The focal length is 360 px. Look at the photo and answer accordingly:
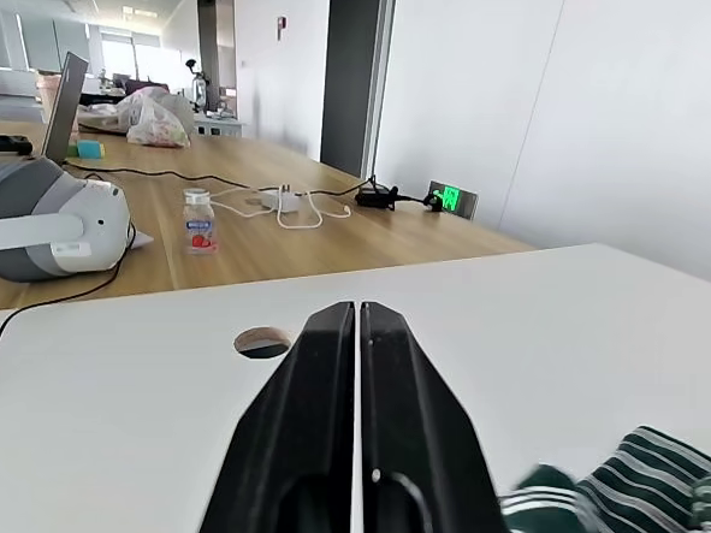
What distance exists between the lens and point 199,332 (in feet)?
1.083

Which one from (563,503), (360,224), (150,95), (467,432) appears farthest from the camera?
(150,95)

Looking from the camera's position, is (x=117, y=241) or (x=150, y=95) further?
(x=150, y=95)

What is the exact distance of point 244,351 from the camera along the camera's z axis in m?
0.312

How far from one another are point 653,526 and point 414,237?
0.545m

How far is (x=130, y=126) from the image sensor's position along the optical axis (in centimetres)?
133.2

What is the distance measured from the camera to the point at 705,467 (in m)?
0.234

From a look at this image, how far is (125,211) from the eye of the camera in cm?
43.6

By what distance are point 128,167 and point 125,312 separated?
713 mm

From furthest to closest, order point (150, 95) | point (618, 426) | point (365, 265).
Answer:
point (150, 95) > point (365, 265) > point (618, 426)

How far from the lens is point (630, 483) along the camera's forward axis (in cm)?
21.9

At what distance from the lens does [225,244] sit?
1.783 feet

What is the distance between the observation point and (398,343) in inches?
2.84

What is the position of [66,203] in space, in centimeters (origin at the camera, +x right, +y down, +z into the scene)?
(-27.5, -5.9, 36.3)

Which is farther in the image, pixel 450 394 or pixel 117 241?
pixel 117 241

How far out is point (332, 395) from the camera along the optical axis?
0.061m

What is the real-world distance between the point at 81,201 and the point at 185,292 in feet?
0.426

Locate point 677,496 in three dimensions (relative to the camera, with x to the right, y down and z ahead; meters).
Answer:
(0.205, 0.146, 0.212)

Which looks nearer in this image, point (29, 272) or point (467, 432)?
point (467, 432)

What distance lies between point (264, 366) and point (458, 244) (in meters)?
0.492

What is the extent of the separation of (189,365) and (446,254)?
0.456 metres

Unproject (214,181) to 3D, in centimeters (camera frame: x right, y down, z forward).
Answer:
(-33.8, -20.4, 91.0)

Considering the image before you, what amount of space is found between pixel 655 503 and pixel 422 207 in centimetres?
78.7
